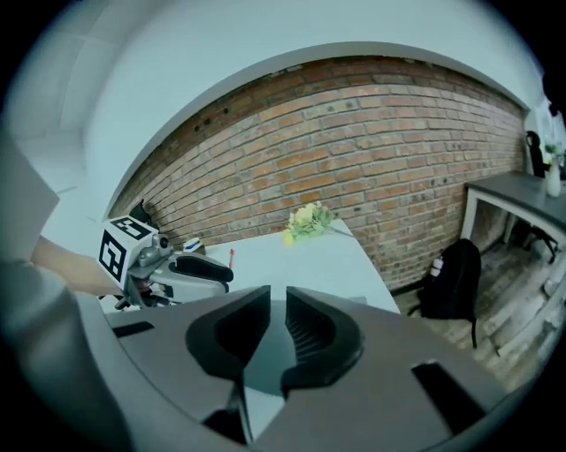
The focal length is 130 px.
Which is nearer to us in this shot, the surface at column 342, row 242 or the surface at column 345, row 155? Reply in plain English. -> For the surface at column 342, row 242 versus the surface at column 345, row 155, closer to the camera is the surface at column 342, row 242.
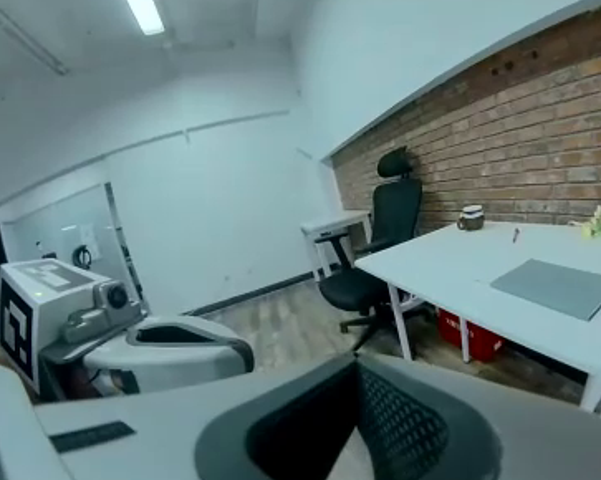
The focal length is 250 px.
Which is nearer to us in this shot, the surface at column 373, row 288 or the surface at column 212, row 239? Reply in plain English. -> For the surface at column 373, row 288 versus the surface at column 212, row 239, closer to the camera is the surface at column 373, row 288.
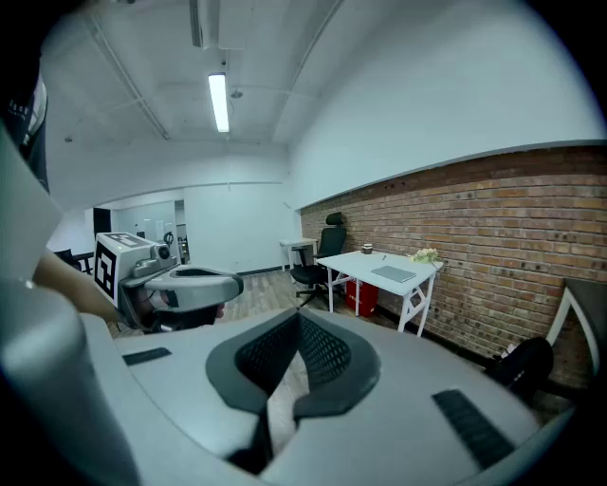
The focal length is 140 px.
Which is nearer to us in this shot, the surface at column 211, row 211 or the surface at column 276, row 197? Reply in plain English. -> For the surface at column 211, row 211 versus the surface at column 276, row 197, closer to the camera is the surface at column 211, row 211.
